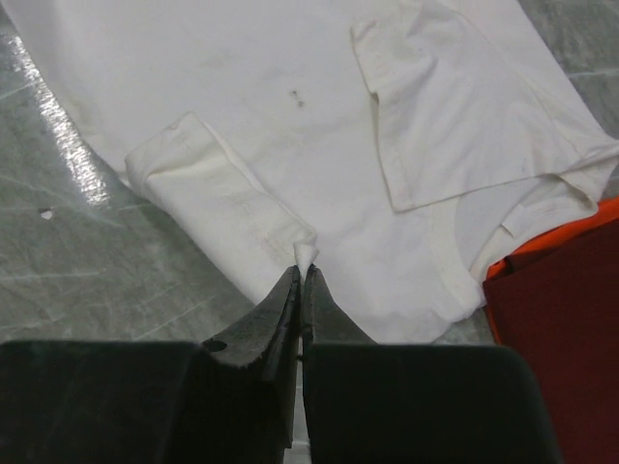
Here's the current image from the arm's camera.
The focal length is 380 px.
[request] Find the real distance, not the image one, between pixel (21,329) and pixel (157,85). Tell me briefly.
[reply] Close to 210 millimeters.
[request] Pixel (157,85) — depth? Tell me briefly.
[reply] 299 millimeters or so.
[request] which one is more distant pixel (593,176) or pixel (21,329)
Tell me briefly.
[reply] Looks like pixel (593,176).
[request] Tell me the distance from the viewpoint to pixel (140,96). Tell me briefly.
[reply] It's roughly 296 millimeters from the lens.
